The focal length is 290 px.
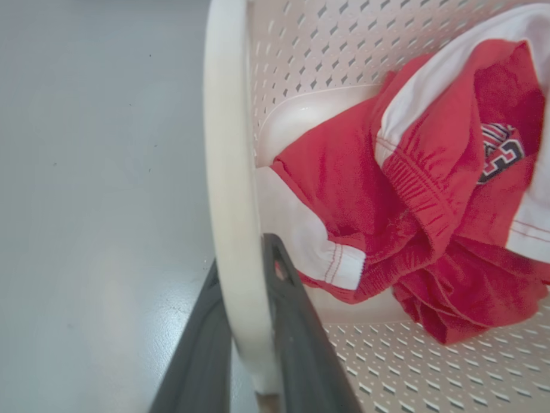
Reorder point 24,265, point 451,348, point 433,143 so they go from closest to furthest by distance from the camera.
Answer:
point 433,143 < point 451,348 < point 24,265

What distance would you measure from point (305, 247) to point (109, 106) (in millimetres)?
320

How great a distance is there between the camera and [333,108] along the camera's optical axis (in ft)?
0.70

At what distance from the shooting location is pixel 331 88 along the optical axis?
215 millimetres

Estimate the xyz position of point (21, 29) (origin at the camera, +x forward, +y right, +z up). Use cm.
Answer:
(32.8, -31.9, 22.4)

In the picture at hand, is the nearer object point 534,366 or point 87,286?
point 534,366

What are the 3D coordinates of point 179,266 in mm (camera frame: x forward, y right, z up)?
(326, -110, -68)

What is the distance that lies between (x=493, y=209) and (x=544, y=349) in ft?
0.31

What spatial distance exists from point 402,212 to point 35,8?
485 millimetres

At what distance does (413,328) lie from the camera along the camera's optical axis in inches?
8.21

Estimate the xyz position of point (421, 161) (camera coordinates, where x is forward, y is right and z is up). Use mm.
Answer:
(151, 73, 23)

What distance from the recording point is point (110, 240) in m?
0.32

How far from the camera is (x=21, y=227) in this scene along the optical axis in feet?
1.00

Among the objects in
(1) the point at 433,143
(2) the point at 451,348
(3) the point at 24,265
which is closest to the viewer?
(1) the point at 433,143

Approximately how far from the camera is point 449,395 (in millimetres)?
163

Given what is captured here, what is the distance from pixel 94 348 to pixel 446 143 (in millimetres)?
364

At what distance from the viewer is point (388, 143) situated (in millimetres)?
161

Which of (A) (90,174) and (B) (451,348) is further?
(A) (90,174)

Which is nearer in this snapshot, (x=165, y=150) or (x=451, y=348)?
(x=451, y=348)

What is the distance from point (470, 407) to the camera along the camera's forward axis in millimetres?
156

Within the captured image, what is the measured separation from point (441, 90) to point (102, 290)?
13.96 inches

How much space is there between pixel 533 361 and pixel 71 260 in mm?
405

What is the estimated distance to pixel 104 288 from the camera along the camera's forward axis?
311mm
